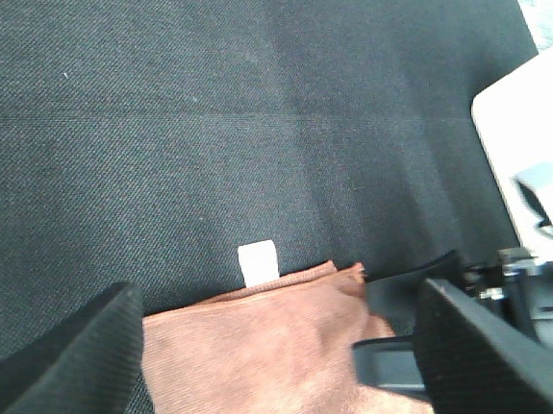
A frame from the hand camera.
* **distance, fingertips to the tag @ column 258, row 261:** 20 cm
* **up-down alignment to the towel @ column 272, row 365, tool frame:** 14 cm down
* **approach-axis distance from fingertips to the towel @ column 272, row 365:** 14 cm
